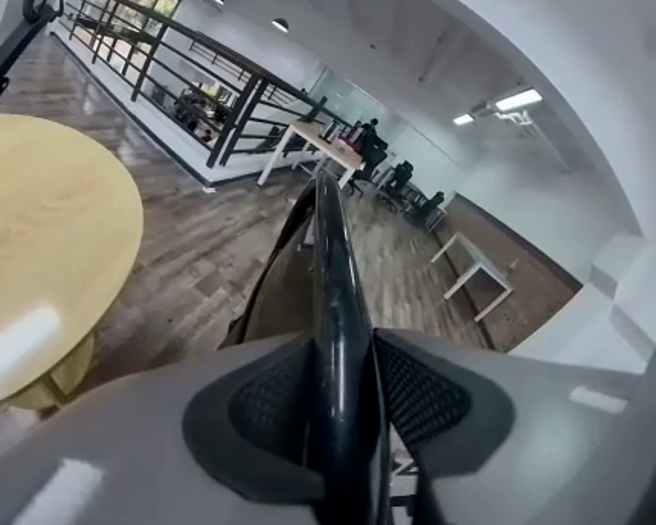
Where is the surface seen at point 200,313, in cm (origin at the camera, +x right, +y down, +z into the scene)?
(-60.2, 25.6, 104.2)

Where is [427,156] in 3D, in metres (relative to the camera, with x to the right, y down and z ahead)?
(2.434, -2.536, 4.863)

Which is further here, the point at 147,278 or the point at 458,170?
the point at 458,170

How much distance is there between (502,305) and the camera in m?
2.841

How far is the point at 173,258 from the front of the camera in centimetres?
112.8

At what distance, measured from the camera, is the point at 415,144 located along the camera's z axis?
4.826 metres

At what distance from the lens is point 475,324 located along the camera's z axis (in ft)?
10.017

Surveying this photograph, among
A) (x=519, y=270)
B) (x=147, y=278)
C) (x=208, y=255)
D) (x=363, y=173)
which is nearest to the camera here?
(x=147, y=278)

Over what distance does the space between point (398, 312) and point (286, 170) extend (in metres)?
2.328

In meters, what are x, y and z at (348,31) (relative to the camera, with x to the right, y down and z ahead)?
(0.404, -5.533, 3.839)

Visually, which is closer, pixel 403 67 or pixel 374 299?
pixel 374 299

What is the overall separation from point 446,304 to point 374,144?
9.399 ft

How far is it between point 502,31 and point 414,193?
15.054 feet

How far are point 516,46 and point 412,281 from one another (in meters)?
2.598

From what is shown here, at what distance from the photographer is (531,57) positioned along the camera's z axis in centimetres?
76.2

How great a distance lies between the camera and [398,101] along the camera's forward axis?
14.592 feet

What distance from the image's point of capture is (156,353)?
80.1 centimetres

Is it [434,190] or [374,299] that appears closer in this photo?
[374,299]

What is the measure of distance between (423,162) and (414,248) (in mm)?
2500

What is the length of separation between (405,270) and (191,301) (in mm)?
2519

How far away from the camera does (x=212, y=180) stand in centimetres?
168.5

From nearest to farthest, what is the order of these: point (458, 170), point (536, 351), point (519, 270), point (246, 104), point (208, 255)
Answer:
point (208, 255) < point (246, 104) < point (536, 351) < point (519, 270) < point (458, 170)

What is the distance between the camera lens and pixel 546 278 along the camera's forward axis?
230.4 cm
